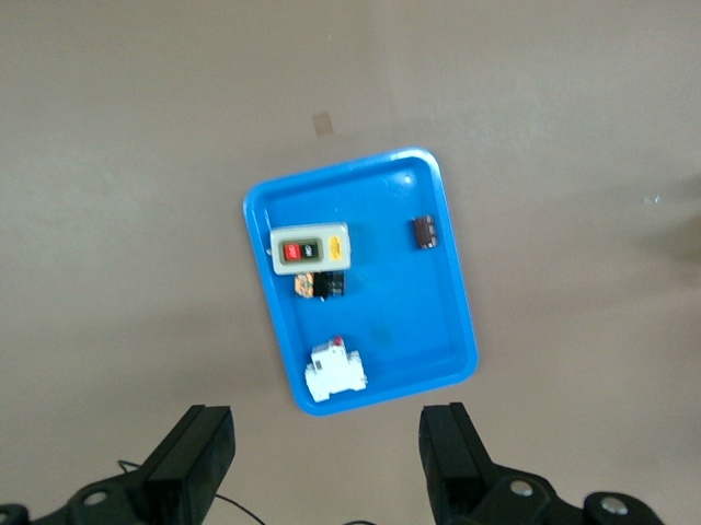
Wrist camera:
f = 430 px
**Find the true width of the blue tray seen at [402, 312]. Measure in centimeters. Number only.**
26

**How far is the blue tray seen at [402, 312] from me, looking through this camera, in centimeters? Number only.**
61

